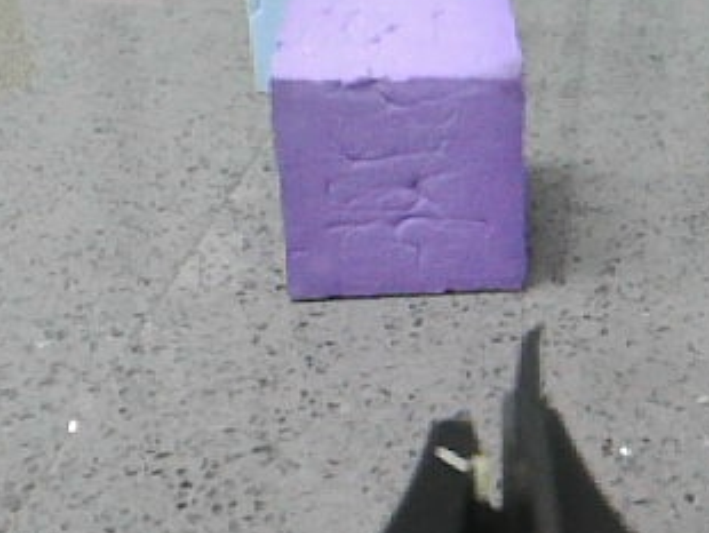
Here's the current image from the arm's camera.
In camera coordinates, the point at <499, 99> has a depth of 252 mm.
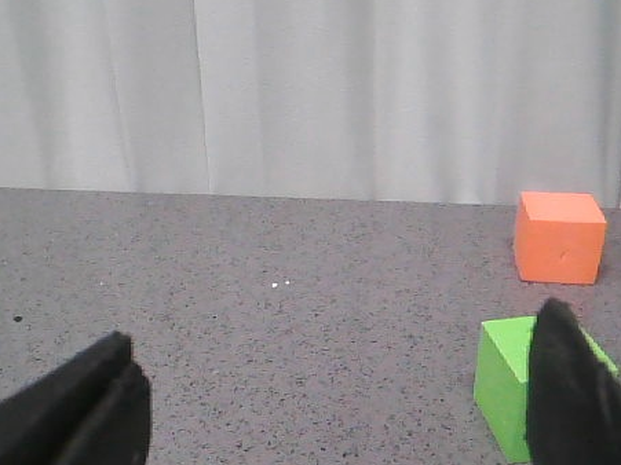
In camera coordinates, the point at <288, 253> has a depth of 635 mm.
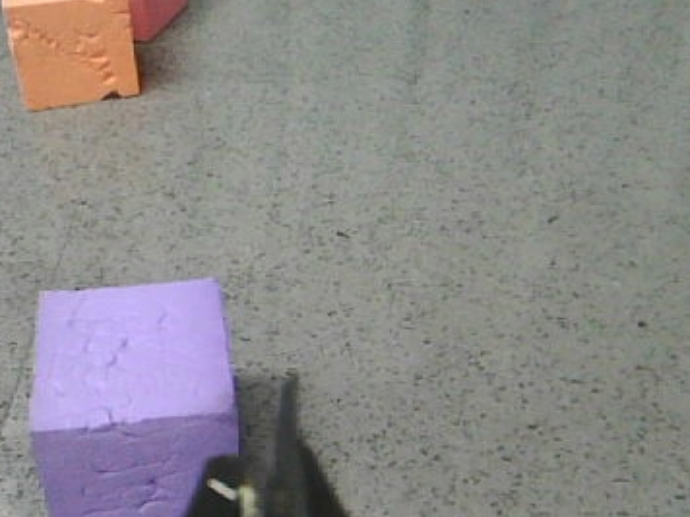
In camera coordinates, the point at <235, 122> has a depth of 499 mm.
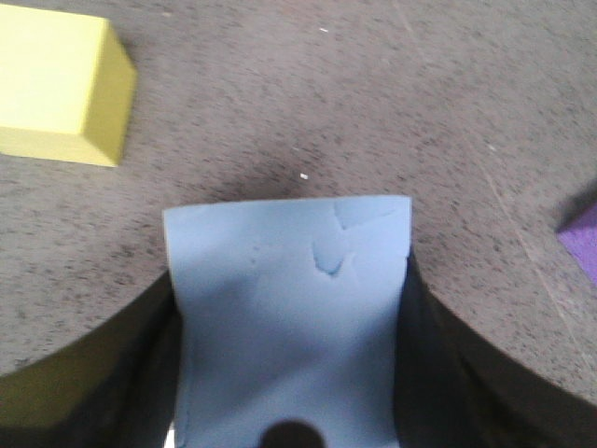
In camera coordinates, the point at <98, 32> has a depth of 220 mm.
